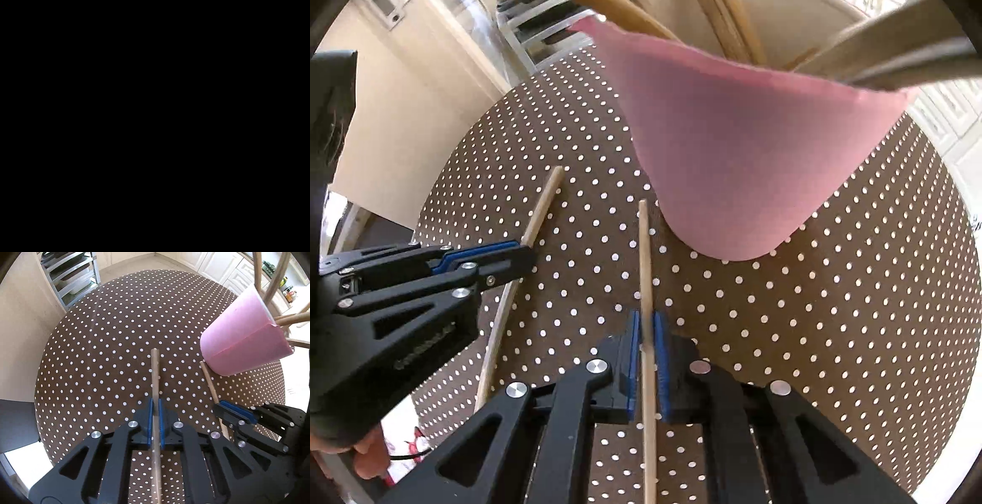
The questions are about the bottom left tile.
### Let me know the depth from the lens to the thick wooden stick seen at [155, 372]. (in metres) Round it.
I'd estimate 0.15 m.

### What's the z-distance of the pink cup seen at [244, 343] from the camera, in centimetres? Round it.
I'd estimate 10 cm.

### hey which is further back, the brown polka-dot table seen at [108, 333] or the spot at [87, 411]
The more distant is the brown polka-dot table seen at [108, 333].

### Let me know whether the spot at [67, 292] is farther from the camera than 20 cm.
Yep

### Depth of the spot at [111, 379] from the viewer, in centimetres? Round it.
It's about 15 cm away.

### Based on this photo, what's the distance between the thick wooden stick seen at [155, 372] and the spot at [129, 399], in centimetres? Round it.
Estimated: 5 cm.

